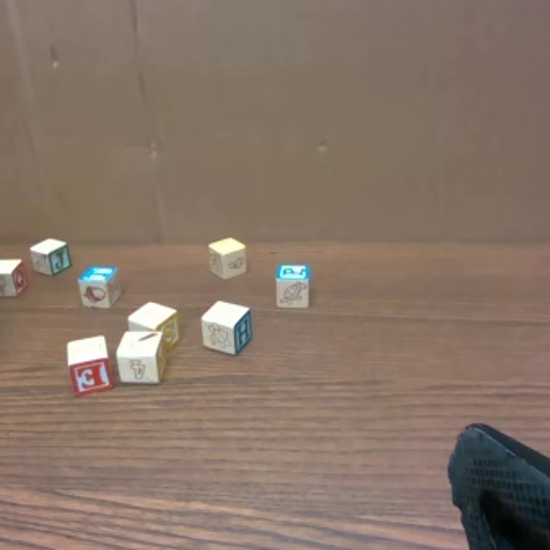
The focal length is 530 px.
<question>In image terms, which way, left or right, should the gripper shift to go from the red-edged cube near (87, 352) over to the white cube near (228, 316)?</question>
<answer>Right.</answer>
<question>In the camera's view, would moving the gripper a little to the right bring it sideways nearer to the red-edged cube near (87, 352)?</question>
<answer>No.</answer>
